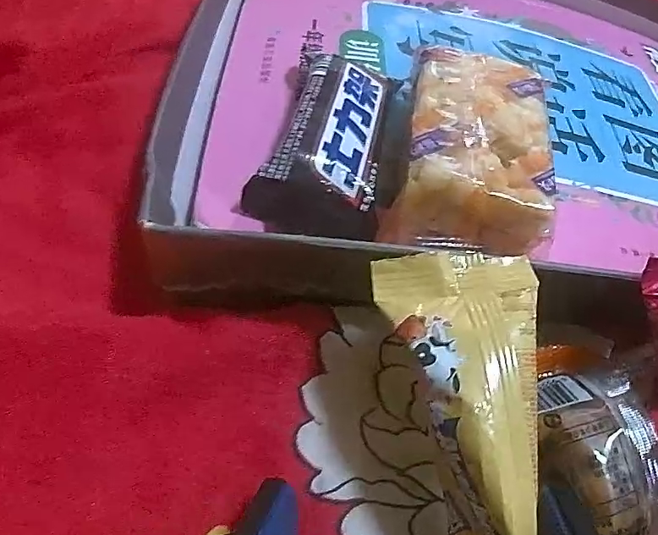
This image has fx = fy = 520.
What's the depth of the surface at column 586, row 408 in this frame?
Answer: 0.119 metres
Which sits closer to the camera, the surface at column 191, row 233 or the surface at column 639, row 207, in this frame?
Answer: the surface at column 191, row 233
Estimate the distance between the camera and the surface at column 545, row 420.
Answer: 0.120 metres
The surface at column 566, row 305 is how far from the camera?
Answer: 0.147 metres
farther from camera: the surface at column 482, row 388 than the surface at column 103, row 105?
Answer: no
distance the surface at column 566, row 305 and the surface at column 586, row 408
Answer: 0.038 metres
